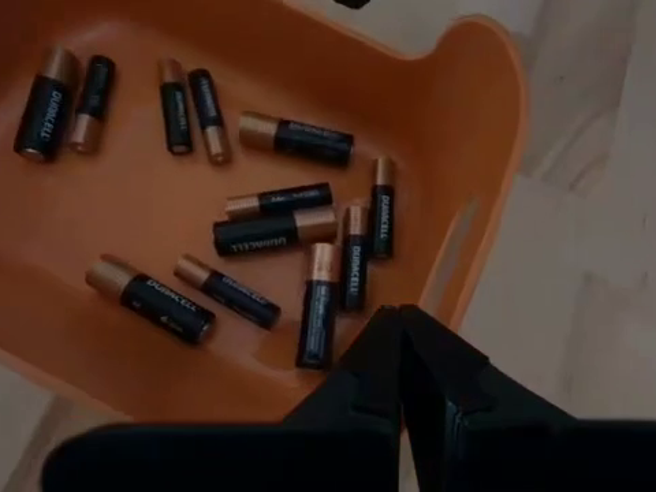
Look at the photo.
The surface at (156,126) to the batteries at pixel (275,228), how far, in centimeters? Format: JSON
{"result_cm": 7.4}
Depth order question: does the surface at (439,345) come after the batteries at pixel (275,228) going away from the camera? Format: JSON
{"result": false}
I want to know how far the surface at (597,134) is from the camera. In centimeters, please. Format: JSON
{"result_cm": 20.6}
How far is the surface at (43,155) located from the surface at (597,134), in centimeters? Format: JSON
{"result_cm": 24.9}
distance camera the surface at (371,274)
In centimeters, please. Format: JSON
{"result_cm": 18.5}
